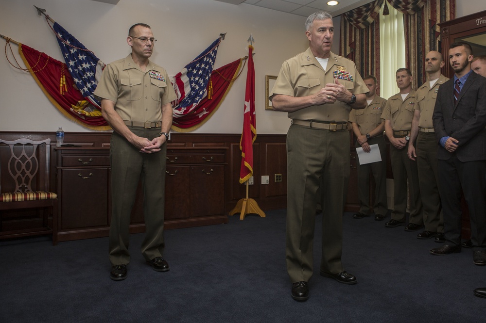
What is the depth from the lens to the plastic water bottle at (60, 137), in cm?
383.8
